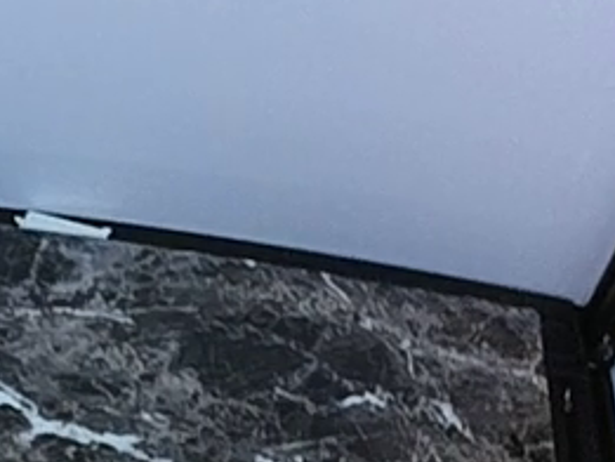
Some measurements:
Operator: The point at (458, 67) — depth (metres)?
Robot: Approx. 0.448m
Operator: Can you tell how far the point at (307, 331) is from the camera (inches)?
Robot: Approx. 18.3in
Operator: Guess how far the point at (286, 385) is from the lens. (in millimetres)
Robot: Approx. 433mm
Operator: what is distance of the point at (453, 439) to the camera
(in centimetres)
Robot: Approx. 42.3cm
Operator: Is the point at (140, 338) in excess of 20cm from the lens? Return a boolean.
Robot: True
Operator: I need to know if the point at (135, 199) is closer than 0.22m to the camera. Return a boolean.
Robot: False
